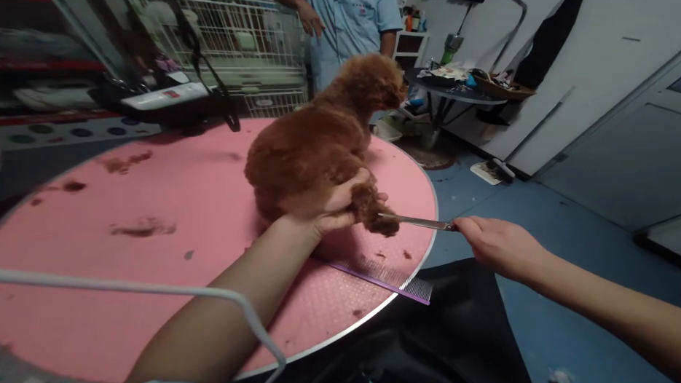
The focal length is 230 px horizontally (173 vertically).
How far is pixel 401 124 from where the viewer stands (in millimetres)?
1951

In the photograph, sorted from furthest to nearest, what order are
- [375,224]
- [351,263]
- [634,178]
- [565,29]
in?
[634,178] > [565,29] > [351,263] > [375,224]

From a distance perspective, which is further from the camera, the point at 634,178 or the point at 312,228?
the point at 634,178

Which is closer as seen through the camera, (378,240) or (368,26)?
(378,240)

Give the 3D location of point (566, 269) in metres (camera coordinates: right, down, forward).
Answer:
(0.239, 0.114, 0.209)

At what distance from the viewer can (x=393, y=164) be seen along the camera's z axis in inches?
23.35

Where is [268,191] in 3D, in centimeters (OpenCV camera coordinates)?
(-8.2, -0.2, 30.6)

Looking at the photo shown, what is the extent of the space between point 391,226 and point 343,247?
0.185 m

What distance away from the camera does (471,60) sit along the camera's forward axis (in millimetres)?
1272

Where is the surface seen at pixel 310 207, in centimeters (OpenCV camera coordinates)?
(-3.1, 2.3, 28.3)

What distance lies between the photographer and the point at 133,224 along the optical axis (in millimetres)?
501

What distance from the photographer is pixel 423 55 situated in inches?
67.48

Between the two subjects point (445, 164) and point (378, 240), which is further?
point (445, 164)

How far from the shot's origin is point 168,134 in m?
0.706

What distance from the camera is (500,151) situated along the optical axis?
5.248 ft

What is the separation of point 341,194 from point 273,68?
1449 mm

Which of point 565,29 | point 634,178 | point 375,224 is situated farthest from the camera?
point 634,178

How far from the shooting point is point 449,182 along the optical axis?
1.560 meters

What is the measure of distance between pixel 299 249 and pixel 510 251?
24.0cm

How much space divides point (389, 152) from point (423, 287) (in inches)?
17.22

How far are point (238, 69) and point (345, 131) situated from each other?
1.318 metres

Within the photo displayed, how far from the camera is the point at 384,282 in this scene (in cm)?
38.9

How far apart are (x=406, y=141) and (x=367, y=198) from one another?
5.928 ft
